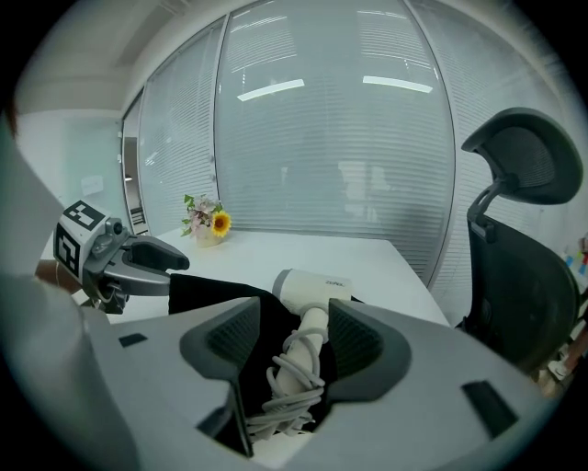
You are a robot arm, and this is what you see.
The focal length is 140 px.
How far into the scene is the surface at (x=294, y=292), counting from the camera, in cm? About 18.8 cm.
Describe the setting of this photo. It is an office-like room with a white table in front of glass partitions with blinds.
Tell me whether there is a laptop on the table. No, there is no laptop on the table.
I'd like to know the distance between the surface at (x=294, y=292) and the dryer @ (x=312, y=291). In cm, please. About 2.7 cm, straight-line.
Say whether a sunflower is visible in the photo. Yes, it is.
